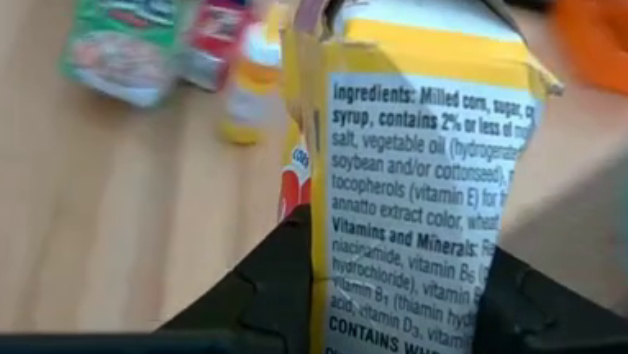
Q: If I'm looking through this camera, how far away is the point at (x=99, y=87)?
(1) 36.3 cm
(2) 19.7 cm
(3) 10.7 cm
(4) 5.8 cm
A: (1)
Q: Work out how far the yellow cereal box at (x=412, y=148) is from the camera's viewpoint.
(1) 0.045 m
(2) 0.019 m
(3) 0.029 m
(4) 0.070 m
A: (4)
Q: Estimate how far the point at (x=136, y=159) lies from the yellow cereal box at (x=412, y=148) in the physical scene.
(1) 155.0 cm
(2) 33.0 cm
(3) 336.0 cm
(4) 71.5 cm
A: (2)
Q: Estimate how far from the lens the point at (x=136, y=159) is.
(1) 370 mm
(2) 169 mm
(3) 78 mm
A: (1)
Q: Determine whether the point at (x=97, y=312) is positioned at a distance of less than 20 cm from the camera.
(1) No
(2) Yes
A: (1)
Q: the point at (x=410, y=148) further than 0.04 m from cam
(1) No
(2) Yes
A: (2)
